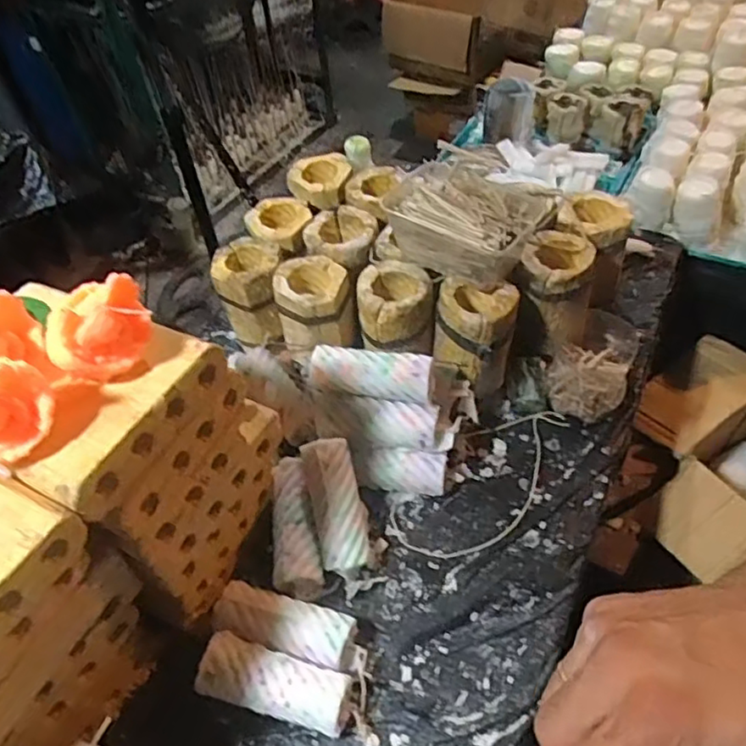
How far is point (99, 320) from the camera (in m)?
0.428
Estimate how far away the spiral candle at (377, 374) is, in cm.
69.5
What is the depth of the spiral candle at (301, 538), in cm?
68.2
